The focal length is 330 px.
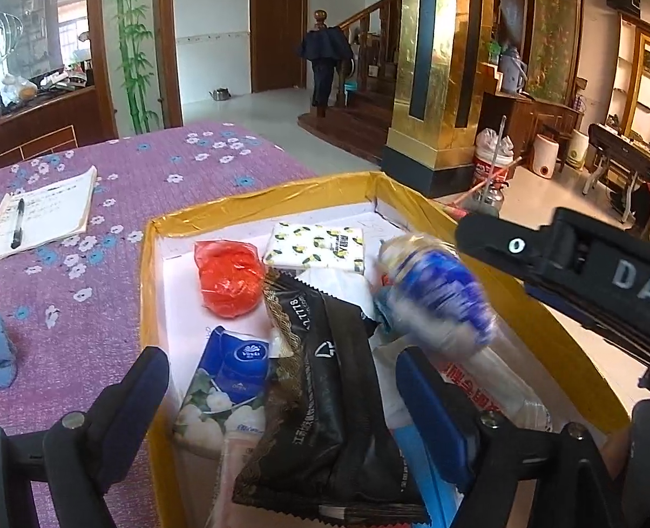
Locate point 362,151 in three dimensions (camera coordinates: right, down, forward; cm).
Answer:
(30.7, -87.1, 248.0)

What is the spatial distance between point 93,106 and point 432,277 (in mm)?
1174

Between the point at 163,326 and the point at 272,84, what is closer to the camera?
the point at 163,326

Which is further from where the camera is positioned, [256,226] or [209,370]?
[256,226]

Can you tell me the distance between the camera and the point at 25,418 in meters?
0.133

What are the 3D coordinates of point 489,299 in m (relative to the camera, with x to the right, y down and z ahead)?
(0.126, 0.027, 0.230)

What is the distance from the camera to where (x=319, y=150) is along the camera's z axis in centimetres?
258.7

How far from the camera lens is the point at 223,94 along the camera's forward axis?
3.970 meters

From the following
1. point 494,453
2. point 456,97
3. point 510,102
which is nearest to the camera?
point 494,453

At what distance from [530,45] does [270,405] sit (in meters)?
3.320

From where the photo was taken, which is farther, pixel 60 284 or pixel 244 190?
pixel 244 190

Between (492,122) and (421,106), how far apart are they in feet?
2.107

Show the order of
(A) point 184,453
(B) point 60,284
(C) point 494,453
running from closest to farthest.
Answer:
1. (C) point 494,453
2. (A) point 184,453
3. (B) point 60,284

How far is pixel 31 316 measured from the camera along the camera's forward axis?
198mm

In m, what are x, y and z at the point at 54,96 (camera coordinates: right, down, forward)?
(-0.869, -0.561, 0.716)

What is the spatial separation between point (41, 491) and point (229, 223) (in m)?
0.258

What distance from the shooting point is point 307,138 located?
282.6cm

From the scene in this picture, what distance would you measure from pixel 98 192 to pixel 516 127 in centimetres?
278.0

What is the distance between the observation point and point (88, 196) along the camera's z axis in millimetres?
343

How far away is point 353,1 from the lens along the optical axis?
13.829ft

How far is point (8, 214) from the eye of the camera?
0.309m

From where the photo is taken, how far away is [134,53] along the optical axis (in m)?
0.903

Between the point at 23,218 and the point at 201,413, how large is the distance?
0.401 m
